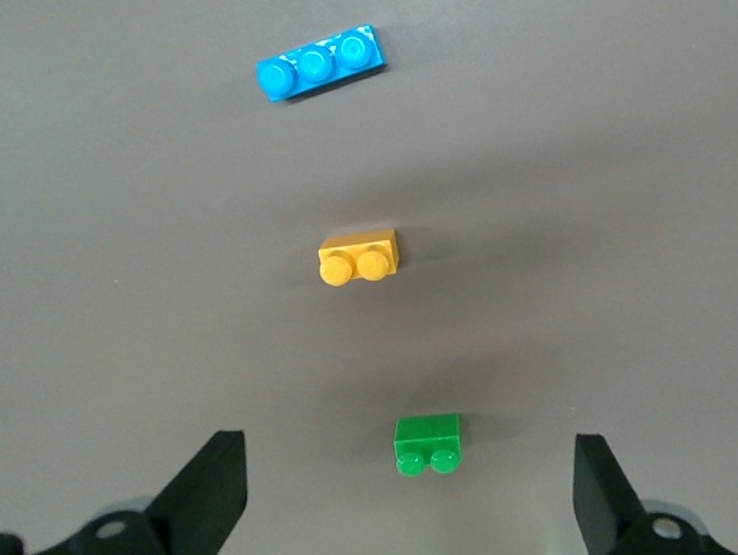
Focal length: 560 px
distance camera the blue three-stud brick near x=326, y=62 about 0.417 m
the green two-stud brick near x=425, y=440, width about 0.062 m
How broad is the blue three-stud brick near x=326, y=62? about 0.032 m
How long is the yellow block near x=355, y=256 in actual size? about 0.065 m
What is the real-world size of the blue three-stud brick near x=326, y=62 at its longest? about 0.095 m
